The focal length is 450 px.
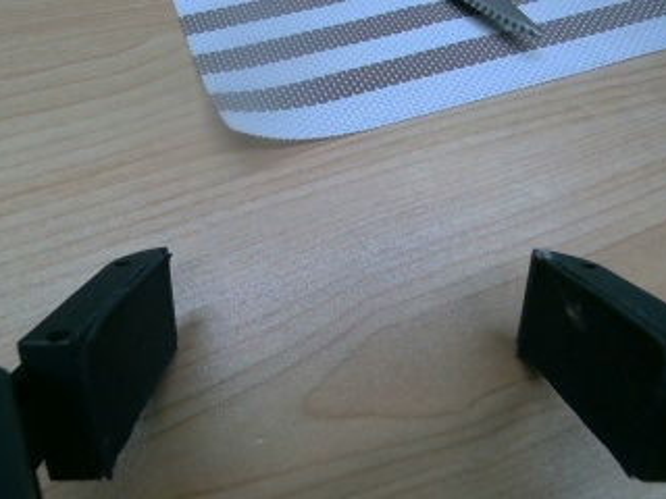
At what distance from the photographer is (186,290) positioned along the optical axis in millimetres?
107

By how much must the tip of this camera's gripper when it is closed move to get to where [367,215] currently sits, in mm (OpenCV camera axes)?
(7, -17, 6)

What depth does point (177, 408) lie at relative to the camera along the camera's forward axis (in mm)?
94

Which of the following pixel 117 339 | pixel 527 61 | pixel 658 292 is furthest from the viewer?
pixel 527 61

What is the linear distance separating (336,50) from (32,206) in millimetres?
104

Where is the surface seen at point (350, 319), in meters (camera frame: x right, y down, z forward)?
(0.004, 0.016, 0.106)

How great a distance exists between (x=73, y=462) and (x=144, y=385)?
0.63 inches

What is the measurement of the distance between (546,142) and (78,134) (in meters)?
0.137

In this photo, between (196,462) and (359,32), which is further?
(359,32)

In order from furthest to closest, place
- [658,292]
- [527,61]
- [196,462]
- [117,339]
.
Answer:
[527,61]
[658,292]
[196,462]
[117,339]

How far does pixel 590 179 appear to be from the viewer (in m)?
0.131

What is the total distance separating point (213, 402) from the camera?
0.095 metres

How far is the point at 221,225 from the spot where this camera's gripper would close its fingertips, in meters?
0.034

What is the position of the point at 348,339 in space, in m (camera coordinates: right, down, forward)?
(0.003, 0.021, 0.104)

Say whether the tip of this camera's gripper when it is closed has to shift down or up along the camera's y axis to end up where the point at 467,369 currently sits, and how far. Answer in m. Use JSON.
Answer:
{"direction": "down", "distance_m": 0.019}

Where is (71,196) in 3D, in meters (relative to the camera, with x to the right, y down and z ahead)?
(-0.071, -0.014, 0.117)

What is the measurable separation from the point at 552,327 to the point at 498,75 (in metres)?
0.096

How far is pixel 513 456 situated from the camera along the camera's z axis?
0.094 m

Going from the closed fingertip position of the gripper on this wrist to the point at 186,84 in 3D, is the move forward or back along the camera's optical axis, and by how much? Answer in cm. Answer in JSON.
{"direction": "forward", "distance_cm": 2.6}

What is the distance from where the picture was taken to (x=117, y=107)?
0.134 metres

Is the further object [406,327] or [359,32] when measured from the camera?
[359,32]

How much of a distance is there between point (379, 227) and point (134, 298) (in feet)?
0.215

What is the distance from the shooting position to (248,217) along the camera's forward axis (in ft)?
0.387

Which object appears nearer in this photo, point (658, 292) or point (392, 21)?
point (658, 292)

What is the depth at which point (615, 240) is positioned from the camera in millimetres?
121

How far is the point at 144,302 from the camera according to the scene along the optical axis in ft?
0.250

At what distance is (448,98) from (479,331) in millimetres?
75
